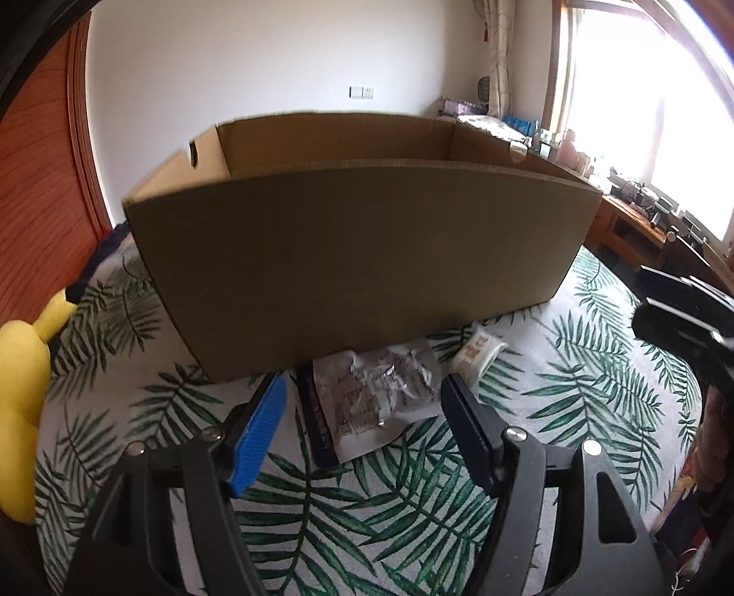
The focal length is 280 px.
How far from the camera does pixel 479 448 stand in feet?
0.236

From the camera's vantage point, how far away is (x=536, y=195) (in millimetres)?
128

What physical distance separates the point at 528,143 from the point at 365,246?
1794 millimetres

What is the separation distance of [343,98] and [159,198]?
1968 millimetres

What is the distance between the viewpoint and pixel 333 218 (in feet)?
0.340

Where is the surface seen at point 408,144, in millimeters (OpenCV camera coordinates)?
(53, -199, 307)

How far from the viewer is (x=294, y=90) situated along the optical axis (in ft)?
4.483

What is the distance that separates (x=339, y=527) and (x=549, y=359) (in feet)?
0.612

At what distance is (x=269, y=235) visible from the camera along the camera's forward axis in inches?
3.92

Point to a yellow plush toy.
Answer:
[23,399]

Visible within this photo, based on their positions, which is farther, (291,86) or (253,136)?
(291,86)

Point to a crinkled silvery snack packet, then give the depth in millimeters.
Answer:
(376, 399), 139 millimeters

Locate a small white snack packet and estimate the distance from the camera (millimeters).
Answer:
[477,355], 166 millimeters

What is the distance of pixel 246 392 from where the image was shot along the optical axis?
15.3 cm

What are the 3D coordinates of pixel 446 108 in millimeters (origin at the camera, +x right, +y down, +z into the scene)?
(589, -1436, 1635)

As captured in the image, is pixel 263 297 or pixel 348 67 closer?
pixel 263 297

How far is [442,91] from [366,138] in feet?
6.725

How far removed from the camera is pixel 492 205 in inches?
4.88

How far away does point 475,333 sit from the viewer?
0.596 ft

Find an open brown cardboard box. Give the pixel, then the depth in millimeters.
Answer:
(358, 257), 122 millimeters

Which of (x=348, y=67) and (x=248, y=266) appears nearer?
(x=248, y=266)

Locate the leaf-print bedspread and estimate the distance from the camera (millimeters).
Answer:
(349, 514), 108 millimeters
